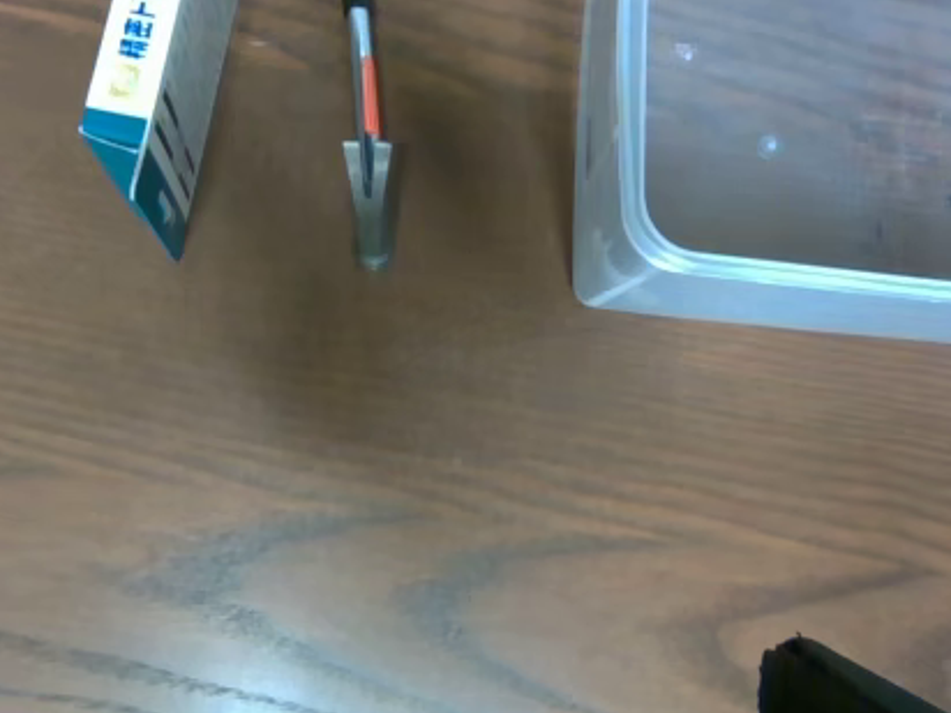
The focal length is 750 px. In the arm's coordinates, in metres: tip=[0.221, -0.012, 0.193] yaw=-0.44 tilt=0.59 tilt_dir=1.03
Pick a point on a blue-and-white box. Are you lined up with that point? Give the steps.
Blue-and-white box: at (165, 40)
Going straight down, the gripper lands at: (354, 562)
Error right in the image: about -0.064 m
Error up in the image: about 0.170 m
Image right, in the arm's axes = (cos(yaw), sin(yaw)) = (cos(-0.44), sin(-0.44)) = (0.905, -0.426)
Image up, in the arm's axes = (-sin(yaw), cos(yaw)) = (0.426, 0.905)
Move = error right * image right + error up * image up = -0.064 * (0.905, -0.426) + 0.170 * (0.426, 0.905) = (0.014, 0.181) m
Goal = tip + move = (0.221, -0.012) + (0.014, 0.181) = (0.235, 0.169) m
Distance to move = sqrt(0.014^2 + 0.181^2) = 0.182 m
Lined up (within 0.02 m)? 0.182 >= 0.02, so no
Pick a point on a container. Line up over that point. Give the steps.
Container: at (852, 158)
Going straight down, the gripper lands at: (354, 562)
Error right in the image: about 0.218 m
Error up in the image: about 0.176 m
Image right, in the arm's axes = (cos(yaw), sin(yaw)) = (cos(-0.44), sin(-0.44)) = (0.905, -0.426)
Image up, in the arm's axes = (-sin(yaw), cos(yaw)) = (0.426, 0.905)
Move = error right * image right + error up * image up = 0.218 * (0.905, -0.426) + 0.176 * (0.426, 0.905) = (0.272, 0.066) m
Goal = tip + move = (0.221, -0.012) + (0.272, 0.066) = (0.493, 0.054) m
Distance to move = sqrt(0.272^2 + 0.066^2) = 0.280 m
Already lined up (within 0.02 m)? 0.280 >= 0.02, so no
